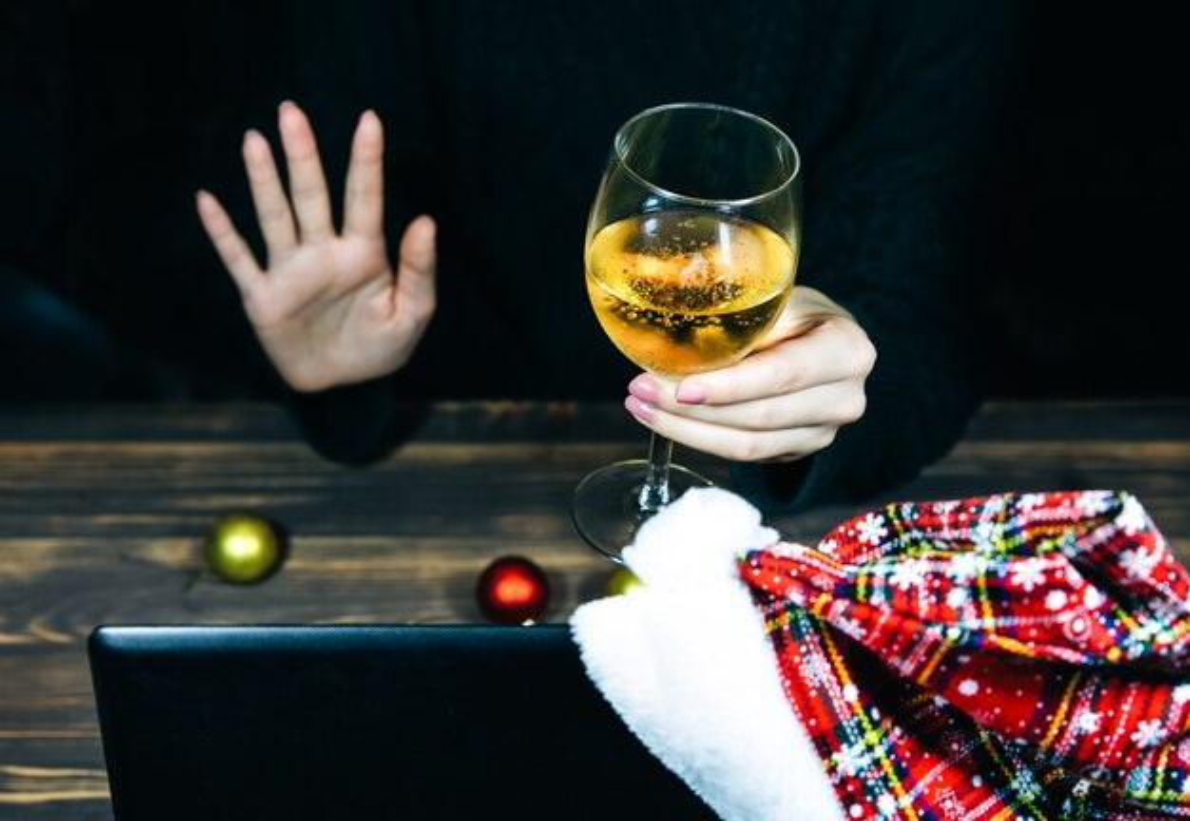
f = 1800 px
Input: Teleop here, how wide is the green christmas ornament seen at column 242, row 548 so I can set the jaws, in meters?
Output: 0.029 m
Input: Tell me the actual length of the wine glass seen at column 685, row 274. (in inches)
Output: About 7.1 in, I think.
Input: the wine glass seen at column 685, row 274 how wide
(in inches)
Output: Probably around 3.2 in.
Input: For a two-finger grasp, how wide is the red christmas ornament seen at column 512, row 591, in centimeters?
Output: Maybe 3.0 cm.
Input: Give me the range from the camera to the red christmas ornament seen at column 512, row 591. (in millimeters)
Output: It's about 755 mm away.
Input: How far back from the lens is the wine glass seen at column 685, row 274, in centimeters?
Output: Close to 69.5 cm.
